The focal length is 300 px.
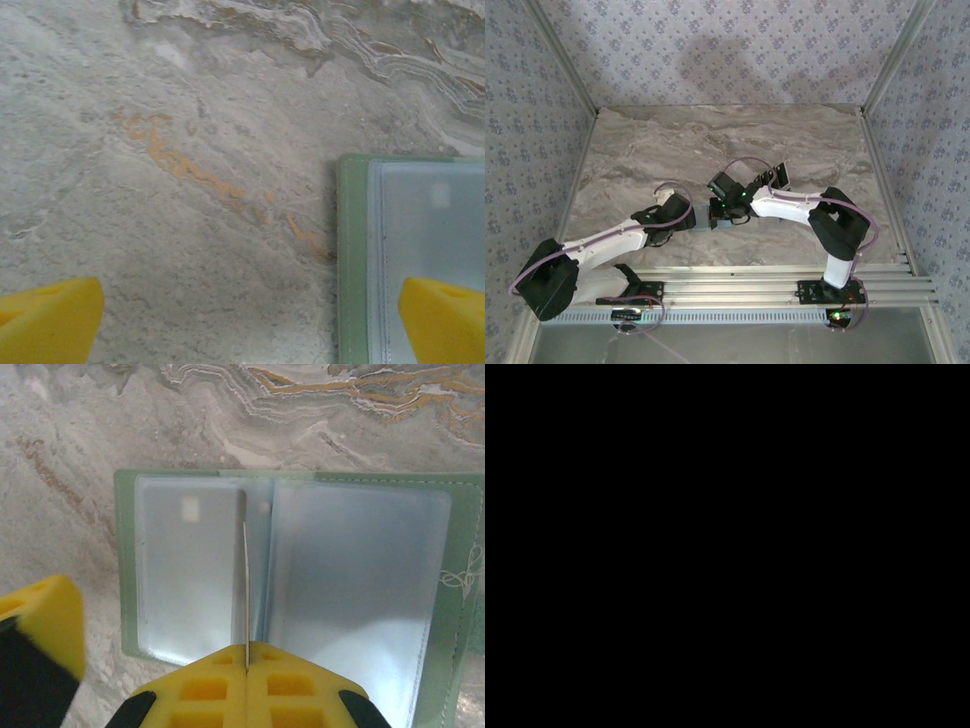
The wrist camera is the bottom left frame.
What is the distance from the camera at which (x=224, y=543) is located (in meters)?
0.13

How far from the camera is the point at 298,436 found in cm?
12.2

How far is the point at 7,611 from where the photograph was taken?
0.10 m

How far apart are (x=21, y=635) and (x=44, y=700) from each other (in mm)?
25

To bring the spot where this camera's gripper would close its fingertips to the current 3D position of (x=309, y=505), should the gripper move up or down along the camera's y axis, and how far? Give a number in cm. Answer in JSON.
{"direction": "up", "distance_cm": 5.2}

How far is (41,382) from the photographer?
0.595 ft

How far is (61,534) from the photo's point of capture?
19.1cm

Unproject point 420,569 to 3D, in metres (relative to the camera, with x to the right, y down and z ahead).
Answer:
(0.064, 0.009, 0.107)

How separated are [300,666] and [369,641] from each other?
55 mm

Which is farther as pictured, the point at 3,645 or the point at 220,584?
the point at 220,584

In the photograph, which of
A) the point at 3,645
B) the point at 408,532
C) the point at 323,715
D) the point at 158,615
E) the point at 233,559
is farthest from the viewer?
the point at 158,615

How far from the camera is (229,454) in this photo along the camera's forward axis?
13.5 centimetres

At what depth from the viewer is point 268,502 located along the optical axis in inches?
5.02

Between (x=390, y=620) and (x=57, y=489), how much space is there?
201 mm

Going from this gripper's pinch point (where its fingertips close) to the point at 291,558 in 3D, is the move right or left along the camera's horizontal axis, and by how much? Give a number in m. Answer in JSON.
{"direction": "right", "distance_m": 0.019}

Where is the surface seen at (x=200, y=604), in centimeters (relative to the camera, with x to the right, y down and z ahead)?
(-2.1, 2.9, 14.5)

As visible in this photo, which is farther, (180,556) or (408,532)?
(180,556)

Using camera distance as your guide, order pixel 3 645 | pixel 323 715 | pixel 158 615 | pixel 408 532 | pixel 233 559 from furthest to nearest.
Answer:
1. pixel 158 615
2. pixel 233 559
3. pixel 408 532
4. pixel 3 645
5. pixel 323 715

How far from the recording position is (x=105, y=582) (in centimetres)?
18.0

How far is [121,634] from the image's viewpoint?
180 millimetres

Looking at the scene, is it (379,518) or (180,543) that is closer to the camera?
(379,518)

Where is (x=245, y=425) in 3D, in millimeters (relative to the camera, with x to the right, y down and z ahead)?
(1, -54, 131)

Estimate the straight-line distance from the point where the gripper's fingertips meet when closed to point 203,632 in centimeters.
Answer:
5.8

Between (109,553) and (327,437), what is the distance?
0.14 m

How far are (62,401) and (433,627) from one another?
0.22 m

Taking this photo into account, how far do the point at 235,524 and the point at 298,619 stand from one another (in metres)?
0.05

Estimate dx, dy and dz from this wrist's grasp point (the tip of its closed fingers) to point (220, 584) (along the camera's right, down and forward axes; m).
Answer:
(-0.012, -0.018, 0.045)
